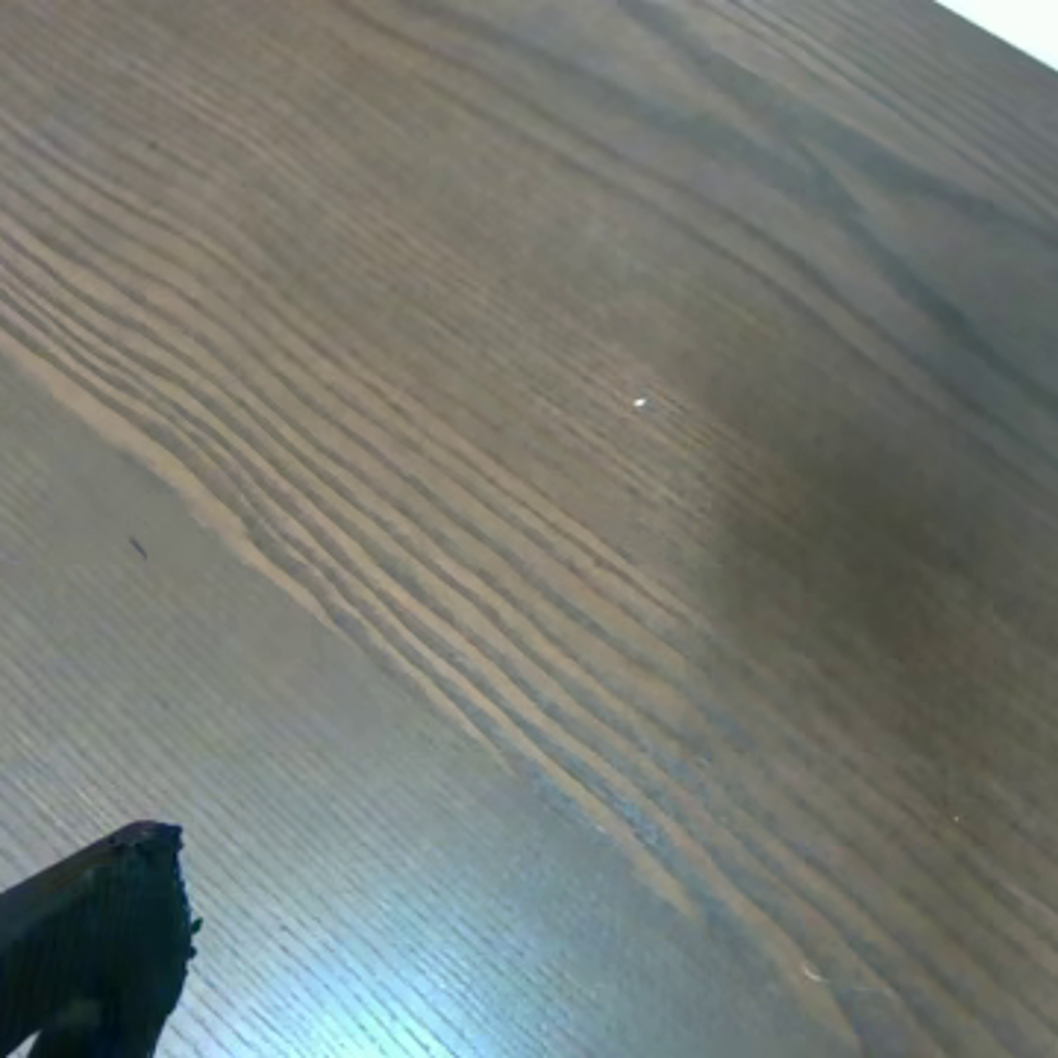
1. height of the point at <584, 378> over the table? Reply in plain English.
Its height is 0.0 in.
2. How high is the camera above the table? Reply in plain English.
The camera is at 12.7 in.
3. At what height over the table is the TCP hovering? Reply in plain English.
I'd estimate 8.8 in.
